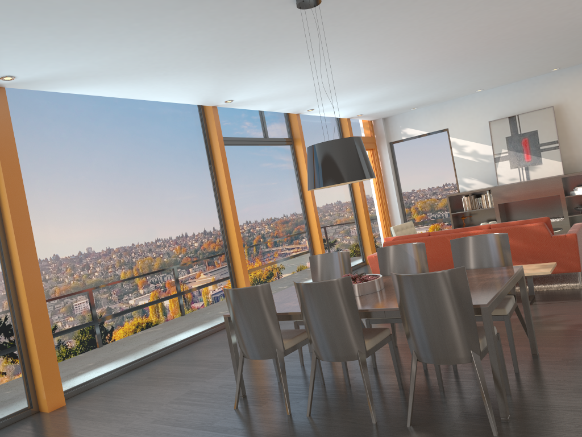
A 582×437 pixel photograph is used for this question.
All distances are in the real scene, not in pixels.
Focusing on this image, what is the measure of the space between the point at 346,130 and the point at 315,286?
25.5 ft

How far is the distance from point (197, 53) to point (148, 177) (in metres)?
2.05

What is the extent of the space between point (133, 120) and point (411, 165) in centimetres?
710

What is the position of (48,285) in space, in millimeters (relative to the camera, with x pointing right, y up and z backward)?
(-2482, -729, -5161)

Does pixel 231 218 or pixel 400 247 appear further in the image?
pixel 231 218

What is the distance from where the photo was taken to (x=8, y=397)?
4.70 m

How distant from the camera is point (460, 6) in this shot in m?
5.01

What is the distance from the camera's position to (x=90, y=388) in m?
5.32

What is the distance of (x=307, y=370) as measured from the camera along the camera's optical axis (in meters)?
4.60

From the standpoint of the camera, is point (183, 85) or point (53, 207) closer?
point (53, 207)

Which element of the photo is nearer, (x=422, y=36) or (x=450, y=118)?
(x=422, y=36)

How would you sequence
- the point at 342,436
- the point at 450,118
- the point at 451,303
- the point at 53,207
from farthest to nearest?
the point at 450,118 → the point at 53,207 → the point at 342,436 → the point at 451,303

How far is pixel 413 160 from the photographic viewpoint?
38.0ft

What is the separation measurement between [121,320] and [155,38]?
10.4 feet

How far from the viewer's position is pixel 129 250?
237 inches

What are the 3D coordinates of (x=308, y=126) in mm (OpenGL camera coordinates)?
(348, 1708, -9784)

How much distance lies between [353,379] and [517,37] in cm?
506

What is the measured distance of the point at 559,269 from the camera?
18.9 feet

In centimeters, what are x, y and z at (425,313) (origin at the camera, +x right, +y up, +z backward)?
(81, -60, -302)

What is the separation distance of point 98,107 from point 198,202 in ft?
6.03

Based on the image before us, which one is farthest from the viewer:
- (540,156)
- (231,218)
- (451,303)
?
(540,156)

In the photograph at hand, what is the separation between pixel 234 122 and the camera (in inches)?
313

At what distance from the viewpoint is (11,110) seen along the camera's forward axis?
5.11 meters
